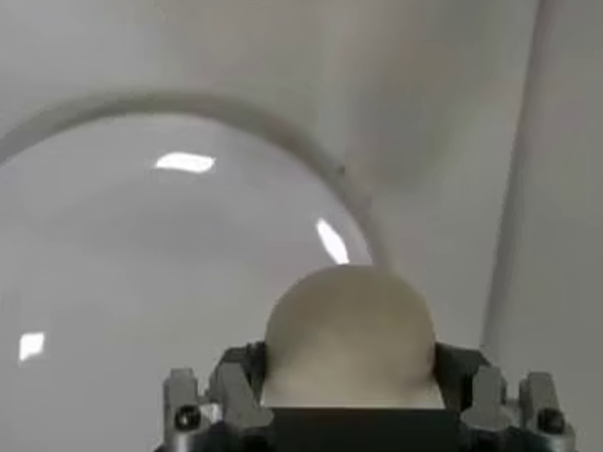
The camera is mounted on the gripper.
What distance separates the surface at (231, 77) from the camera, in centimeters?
Somewhere near 38.2 centimeters.
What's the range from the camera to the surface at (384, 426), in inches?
It's about 6.1 inches away.
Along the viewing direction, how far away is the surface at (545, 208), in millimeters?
About 421 millimeters.
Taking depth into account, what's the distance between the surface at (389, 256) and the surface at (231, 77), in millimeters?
Approximately 172 millimeters.
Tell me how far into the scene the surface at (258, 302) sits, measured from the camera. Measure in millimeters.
It's 387 millimeters away.
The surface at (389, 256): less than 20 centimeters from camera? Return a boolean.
false
